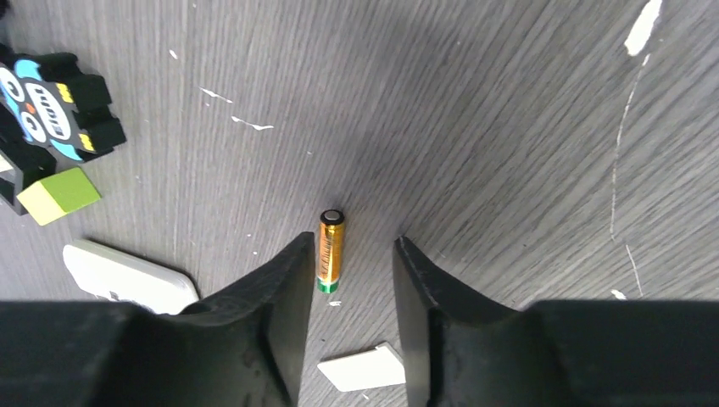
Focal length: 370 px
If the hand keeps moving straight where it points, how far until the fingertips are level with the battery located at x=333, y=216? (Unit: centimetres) 1.2 centimeters
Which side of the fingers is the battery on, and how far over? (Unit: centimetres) Left 0.9 centimeters
